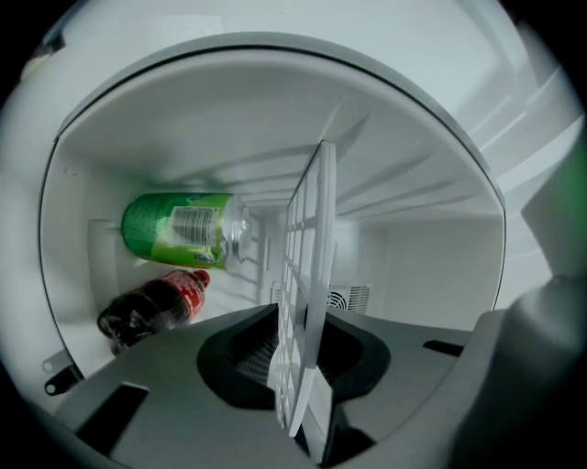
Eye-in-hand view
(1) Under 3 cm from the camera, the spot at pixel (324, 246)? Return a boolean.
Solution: False
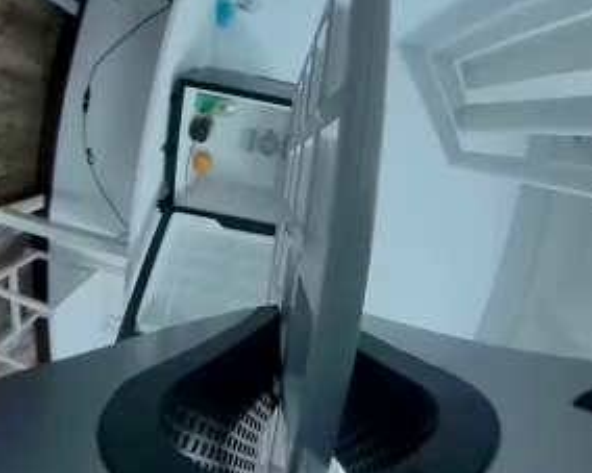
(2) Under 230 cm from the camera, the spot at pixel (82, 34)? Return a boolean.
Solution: True
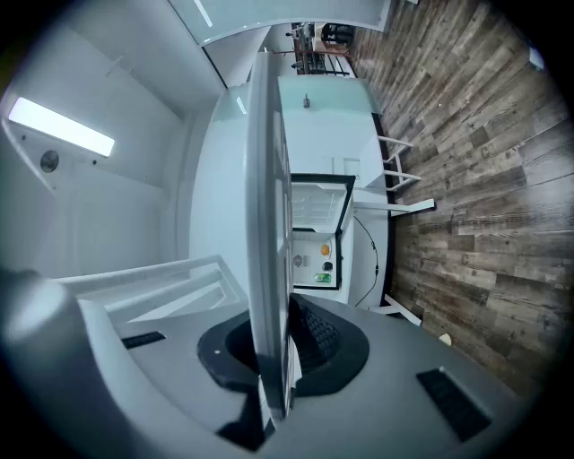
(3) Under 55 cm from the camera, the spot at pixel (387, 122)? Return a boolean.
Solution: False
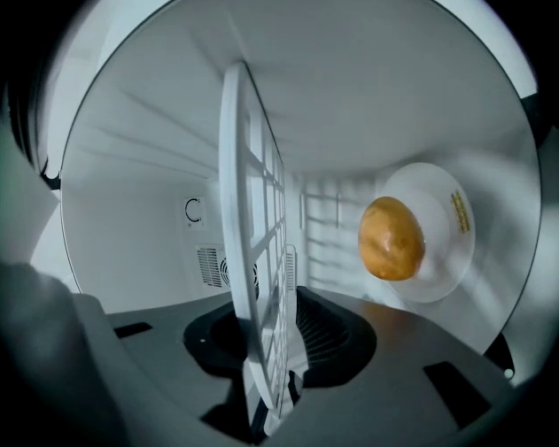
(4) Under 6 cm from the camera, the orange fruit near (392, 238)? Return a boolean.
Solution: False
